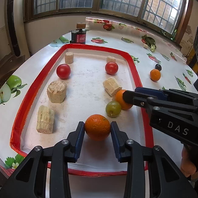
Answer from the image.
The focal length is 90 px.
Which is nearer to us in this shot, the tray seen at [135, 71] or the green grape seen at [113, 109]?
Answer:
the green grape
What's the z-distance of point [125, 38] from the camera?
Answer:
469 millimetres
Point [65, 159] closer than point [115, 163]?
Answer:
yes
